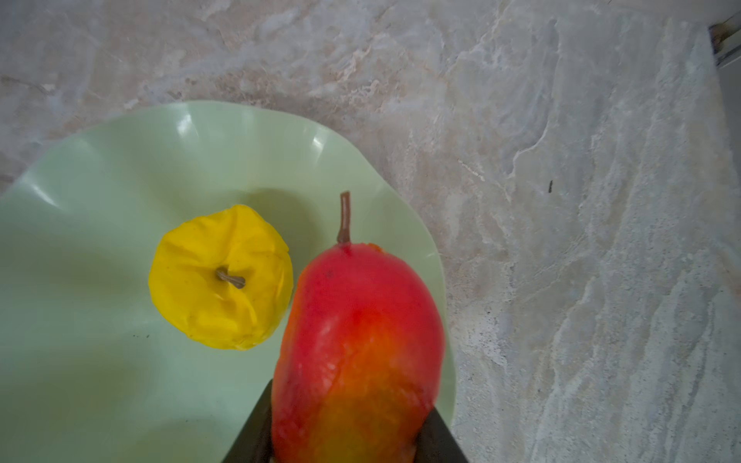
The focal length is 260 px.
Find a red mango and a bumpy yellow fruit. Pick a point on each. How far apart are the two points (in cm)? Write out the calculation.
Red mango: at (356, 380), depth ≈ 6.2 cm
Bumpy yellow fruit: at (222, 271), depth ≈ 12.6 cm
Offset in the image plane ≈ 6.8 cm
Depth offset = 12.6 − 6.2 = 6.4 cm
Total distance = √(offset in the image plane² + depth offset²) = √(6.8² + 6.4²) = 9.3 cm
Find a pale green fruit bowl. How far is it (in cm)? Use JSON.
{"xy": [114, 389], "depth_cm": 14.6}
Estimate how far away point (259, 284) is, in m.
0.129
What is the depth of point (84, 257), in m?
0.134
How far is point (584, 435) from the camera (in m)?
0.190
